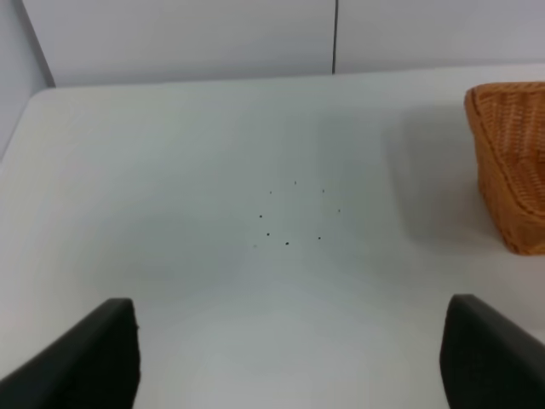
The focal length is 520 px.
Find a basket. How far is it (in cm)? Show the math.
Position in the image: (511, 145)
Endpoints: (504, 83), (504, 242)
Apparent span = 242 − 83 = 159 px
Physical span ≈ 16.4 cm
Distance = focal length × physical span / apparent span = 520 × 16.4 / 159 = 53.6 cm
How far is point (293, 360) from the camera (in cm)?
43.9
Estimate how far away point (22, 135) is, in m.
0.687
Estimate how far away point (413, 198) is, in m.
0.558
